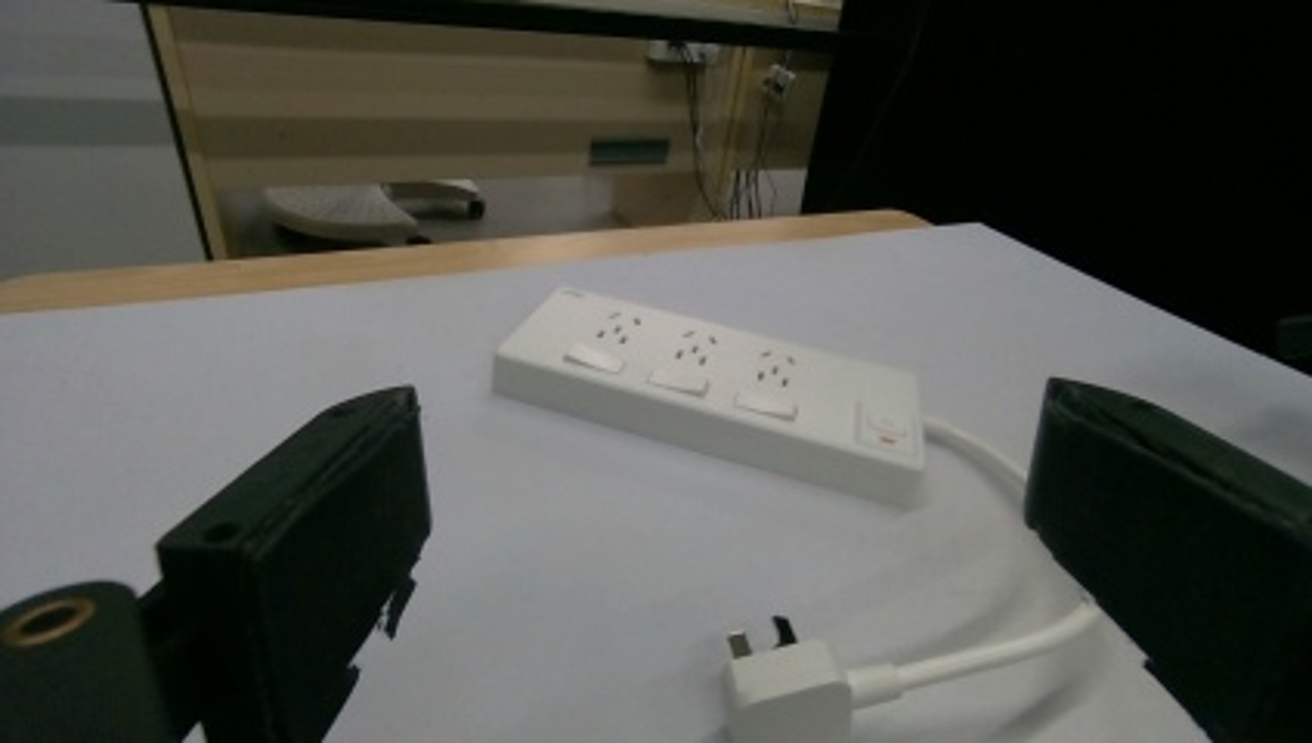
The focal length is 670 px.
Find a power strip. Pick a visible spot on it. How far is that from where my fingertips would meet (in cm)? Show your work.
Where the fingertips would meet: pixel (713, 416), depth: about 11.4 cm
Power strip: pixel (759, 400), depth: about 32.8 cm
Ahead = object depth - fingertip depth = 32.8 - 11.4 = 21.4 cm
Right of the fingertips: about 4.0 cm
Down from the fingertips: about 0.7 cm
Distance = sqrt(ahead^2 + right^2 + down^2) = sqrt(21.4^2 + 4.0^2 + 0.7^2) = 21.8 cm
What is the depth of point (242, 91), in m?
1.216
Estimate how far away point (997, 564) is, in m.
0.291
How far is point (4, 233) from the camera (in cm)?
114.4
